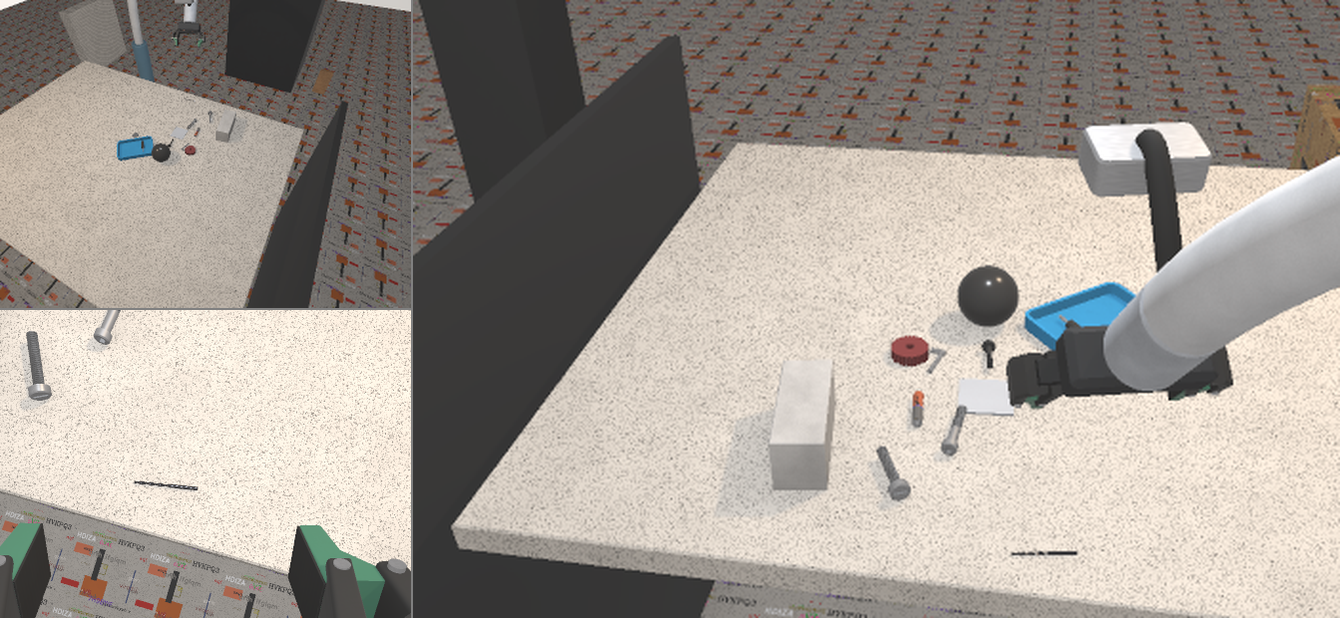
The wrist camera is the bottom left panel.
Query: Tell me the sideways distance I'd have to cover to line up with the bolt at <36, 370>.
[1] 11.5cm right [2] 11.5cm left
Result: [2]
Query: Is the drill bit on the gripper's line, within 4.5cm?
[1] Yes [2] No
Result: [2]
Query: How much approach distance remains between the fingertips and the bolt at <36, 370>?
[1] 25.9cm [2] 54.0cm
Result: [1]
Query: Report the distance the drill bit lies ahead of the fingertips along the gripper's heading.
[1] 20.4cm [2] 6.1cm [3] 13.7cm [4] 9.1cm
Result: [1]
